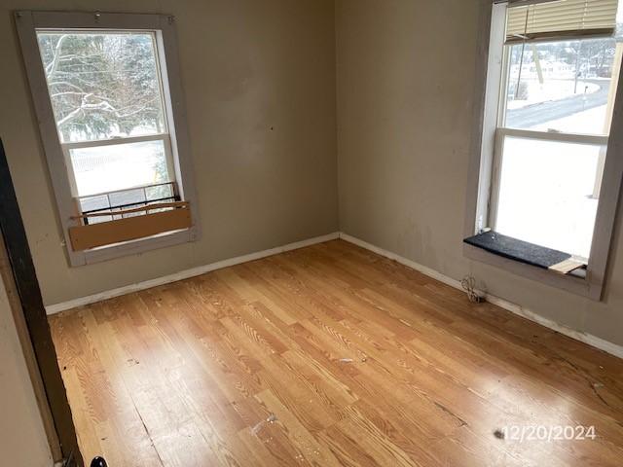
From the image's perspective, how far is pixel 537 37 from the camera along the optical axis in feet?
8.32

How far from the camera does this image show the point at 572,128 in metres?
2.52

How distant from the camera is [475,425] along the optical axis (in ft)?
6.64

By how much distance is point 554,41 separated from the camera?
8.08 ft

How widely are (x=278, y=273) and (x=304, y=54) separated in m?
1.86

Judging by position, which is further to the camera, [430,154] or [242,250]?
[242,250]

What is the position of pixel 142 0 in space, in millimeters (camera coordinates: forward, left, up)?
(3043, 1146, 1581)

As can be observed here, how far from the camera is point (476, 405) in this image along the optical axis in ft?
7.06

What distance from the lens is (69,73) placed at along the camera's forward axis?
9.64ft

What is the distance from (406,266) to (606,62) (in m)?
1.98

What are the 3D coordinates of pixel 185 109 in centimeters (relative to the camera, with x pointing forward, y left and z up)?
(336, 94, 93)

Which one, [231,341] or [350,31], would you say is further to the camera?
[350,31]

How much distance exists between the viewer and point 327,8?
3816mm

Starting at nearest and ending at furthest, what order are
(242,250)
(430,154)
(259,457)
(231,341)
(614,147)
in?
(259,457)
(614,147)
(231,341)
(430,154)
(242,250)

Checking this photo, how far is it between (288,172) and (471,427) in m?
2.62

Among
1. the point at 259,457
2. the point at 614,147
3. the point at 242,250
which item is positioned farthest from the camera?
the point at 242,250

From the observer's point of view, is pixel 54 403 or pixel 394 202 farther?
pixel 394 202

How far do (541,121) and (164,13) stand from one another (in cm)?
259

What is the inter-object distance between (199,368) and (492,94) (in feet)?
7.99

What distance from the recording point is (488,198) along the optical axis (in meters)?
3.06

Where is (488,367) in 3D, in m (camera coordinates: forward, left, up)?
(2.42, -0.95, -0.72)

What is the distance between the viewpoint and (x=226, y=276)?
3.69 metres

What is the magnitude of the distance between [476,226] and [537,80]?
99cm
